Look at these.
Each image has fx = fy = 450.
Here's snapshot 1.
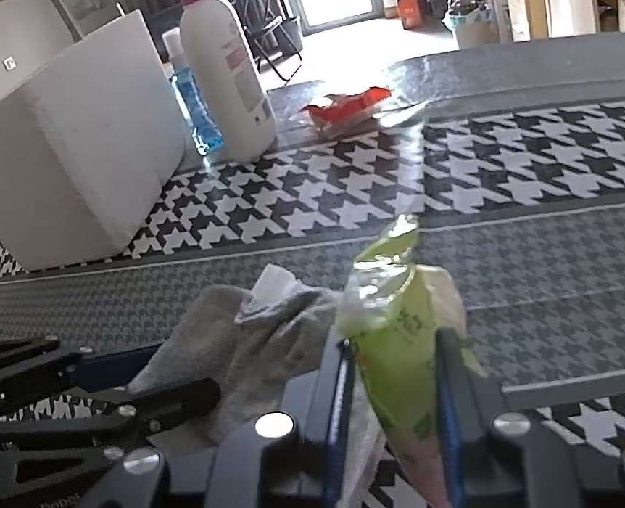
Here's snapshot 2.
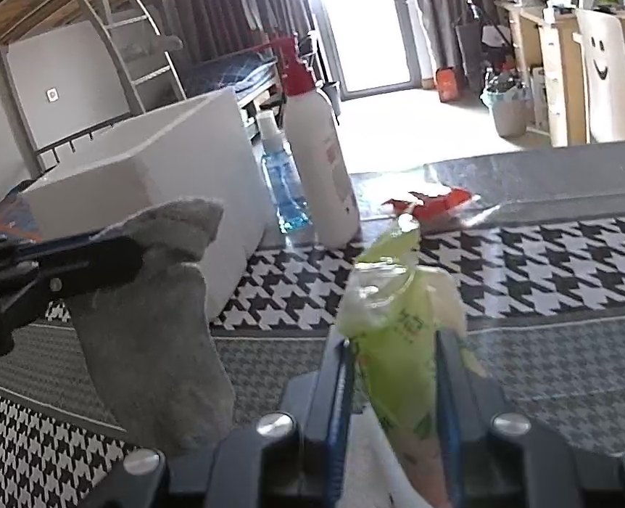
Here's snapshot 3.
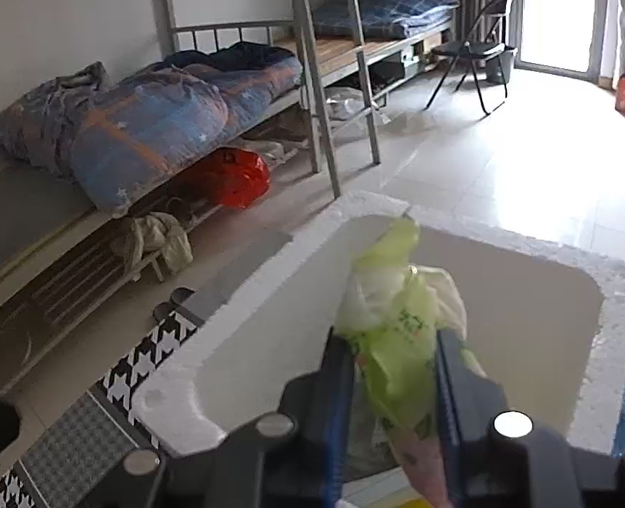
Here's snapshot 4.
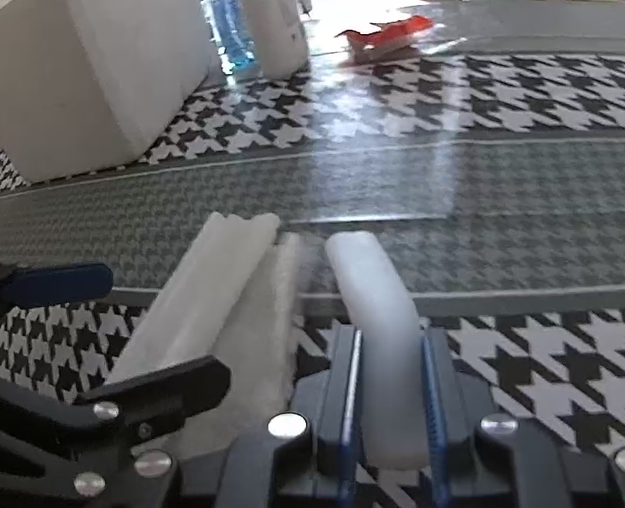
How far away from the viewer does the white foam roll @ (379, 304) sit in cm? 13.8 cm
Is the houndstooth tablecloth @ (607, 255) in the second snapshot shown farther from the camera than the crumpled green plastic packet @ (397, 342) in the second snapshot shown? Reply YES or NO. YES
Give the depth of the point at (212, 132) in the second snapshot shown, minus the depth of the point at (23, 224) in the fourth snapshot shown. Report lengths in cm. 7.8 cm
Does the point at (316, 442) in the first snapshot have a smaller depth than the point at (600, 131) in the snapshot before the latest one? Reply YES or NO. YES
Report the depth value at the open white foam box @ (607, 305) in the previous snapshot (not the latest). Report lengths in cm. 16.6 cm
